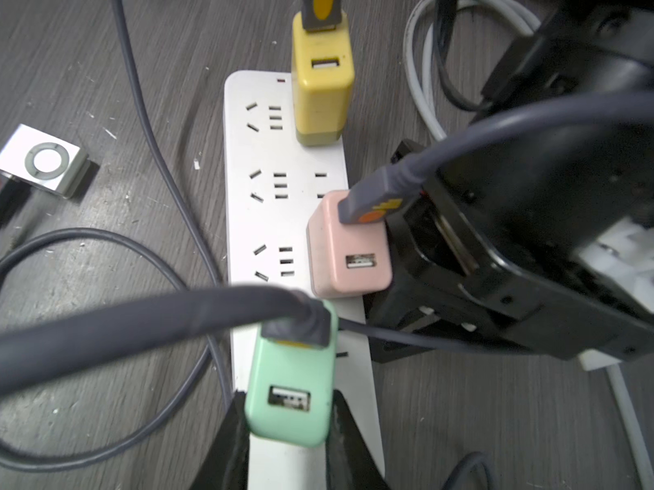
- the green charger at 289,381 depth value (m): 0.076
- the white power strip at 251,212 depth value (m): 0.147
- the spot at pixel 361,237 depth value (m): 0.113
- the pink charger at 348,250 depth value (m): 0.111
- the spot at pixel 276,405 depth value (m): 0.074
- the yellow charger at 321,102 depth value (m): 0.137
